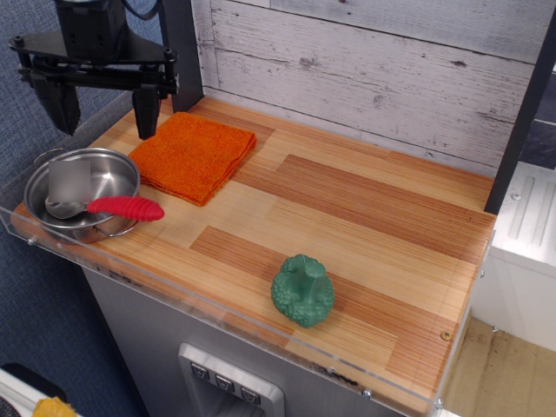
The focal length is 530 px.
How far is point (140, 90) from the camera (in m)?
0.338
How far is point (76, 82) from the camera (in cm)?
34.5
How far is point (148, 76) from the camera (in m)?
0.340
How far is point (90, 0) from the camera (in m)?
0.285
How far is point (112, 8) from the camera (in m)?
0.312
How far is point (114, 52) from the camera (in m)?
0.323
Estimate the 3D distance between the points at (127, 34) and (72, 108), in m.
0.069
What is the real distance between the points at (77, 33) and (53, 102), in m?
0.058
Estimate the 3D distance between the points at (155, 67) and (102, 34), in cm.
4.2
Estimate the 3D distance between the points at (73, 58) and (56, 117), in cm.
5.2
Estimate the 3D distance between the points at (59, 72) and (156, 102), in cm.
6.4
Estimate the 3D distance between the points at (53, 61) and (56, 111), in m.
0.033
